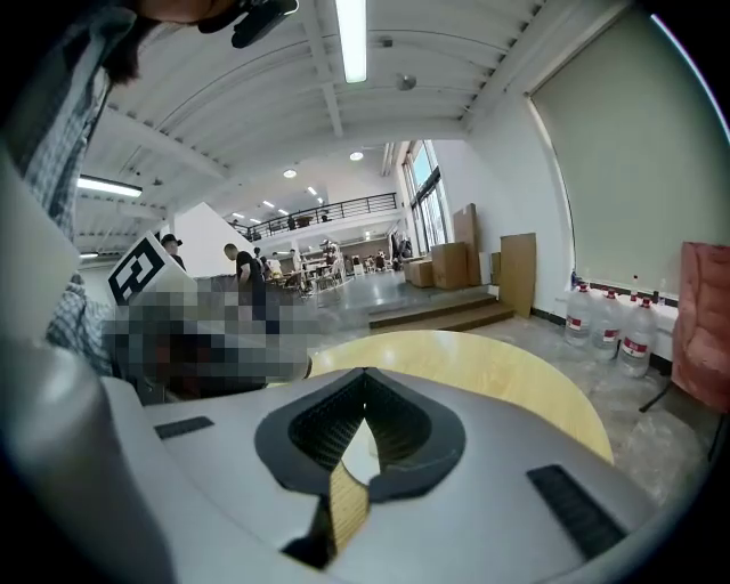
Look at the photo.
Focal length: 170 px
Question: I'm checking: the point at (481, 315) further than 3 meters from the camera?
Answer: No

